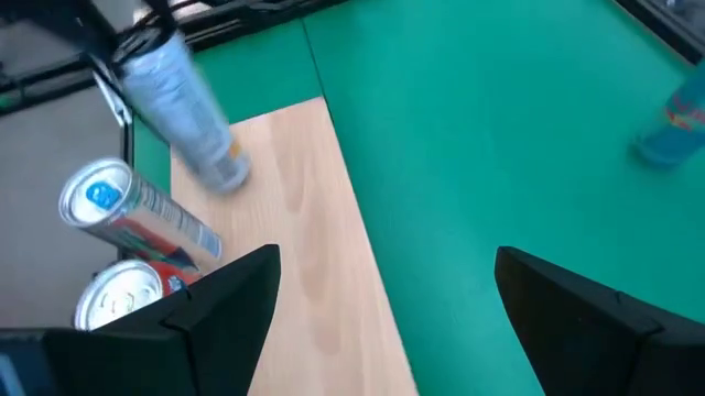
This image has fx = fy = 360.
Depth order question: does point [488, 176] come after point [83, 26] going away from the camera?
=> yep
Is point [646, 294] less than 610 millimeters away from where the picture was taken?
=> yep
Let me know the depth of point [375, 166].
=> 440 millimeters
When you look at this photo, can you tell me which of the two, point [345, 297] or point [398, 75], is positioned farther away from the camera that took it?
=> point [398, 75]
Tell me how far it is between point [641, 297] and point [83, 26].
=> 502 millimeters
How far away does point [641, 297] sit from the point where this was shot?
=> 325 millimeters
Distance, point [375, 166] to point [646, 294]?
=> 298 millimeters
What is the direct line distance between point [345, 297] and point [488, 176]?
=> 216 millimeters
